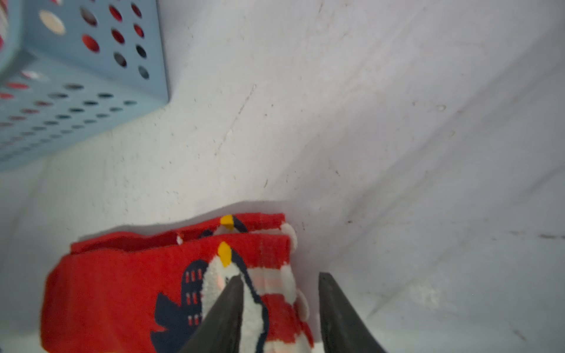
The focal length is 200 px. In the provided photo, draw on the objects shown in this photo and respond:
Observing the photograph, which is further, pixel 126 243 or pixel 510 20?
pixel 126 243

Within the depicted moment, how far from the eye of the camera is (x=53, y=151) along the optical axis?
0.677 feet

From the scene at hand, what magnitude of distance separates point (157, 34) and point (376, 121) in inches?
6.93

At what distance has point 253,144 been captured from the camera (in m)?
0.136

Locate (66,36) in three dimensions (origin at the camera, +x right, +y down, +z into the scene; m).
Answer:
(-0.104, -0.062, 0.097)

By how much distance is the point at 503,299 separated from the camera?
3.61 inches

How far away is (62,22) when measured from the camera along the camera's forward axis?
96 millimetres

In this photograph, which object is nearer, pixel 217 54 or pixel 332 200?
pixel 332 200

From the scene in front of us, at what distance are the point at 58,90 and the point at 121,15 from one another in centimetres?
6.0

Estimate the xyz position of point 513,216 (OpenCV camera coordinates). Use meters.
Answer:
(0.109, 0.019, 0.092)

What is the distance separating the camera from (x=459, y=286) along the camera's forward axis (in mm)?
97

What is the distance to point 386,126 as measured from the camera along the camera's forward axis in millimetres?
110

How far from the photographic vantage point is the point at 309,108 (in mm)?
124

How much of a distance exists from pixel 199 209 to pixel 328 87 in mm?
119

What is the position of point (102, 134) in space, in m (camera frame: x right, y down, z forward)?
(-0.168, -0.034, 0.189)

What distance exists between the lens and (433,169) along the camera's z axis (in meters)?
0.102

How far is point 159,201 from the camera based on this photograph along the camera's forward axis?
162 mm

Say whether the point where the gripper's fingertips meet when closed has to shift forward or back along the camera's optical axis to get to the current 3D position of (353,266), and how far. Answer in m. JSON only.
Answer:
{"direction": "forward", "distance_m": 0.018}

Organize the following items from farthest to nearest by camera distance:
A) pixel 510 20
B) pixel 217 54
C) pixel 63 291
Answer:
pixel 63 291 → pixel 217 54 → pixel 510 20

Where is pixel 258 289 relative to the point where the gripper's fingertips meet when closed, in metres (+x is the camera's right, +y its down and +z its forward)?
(-0.011, 0.005, 0.006)

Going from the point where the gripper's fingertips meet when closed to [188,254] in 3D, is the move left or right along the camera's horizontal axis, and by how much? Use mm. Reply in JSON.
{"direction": "left", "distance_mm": 59}

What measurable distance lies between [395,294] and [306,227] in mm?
56

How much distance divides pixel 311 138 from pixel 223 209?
0.252ft

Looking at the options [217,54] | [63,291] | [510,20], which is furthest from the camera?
[63,291]

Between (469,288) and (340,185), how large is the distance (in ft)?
0.248

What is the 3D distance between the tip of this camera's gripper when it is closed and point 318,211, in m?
0.045
